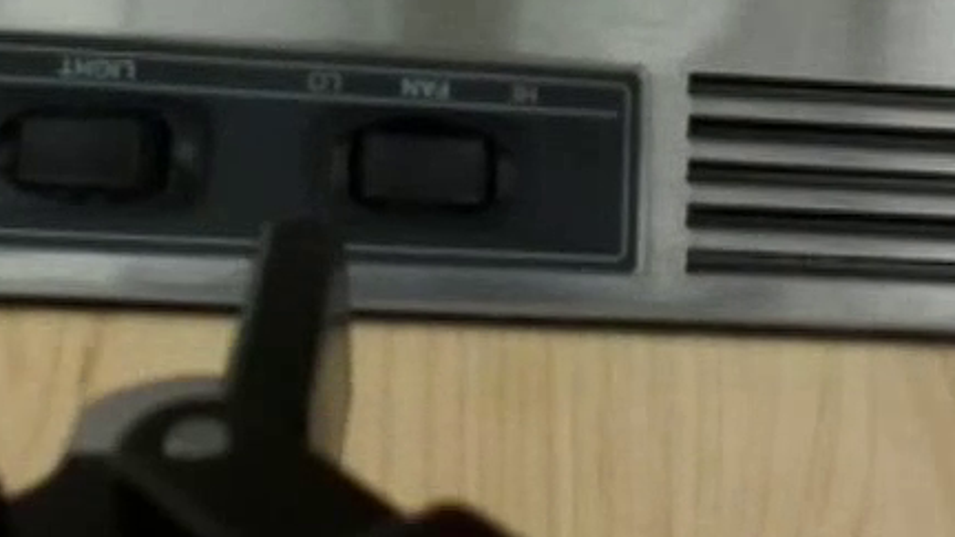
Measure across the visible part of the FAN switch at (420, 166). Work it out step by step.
True size ≈ 2.0 cm
Edges: (352, 166), (496, 166)
Size in pixels = 496 - 352 = 144 px
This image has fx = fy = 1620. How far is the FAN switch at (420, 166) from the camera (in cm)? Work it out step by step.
Distance from the camera = focal length * true size / size in pixels = 1620 * 2.0 / 144 = 22.5 cm
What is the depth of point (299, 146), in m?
0.23
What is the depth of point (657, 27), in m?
0.24
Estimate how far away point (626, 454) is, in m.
0.23
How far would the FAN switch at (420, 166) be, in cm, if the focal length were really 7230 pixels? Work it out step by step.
Distance from the camera = focal length * true size / size in pixels = 7230 * 2.0 / 144 = 100.4 cm
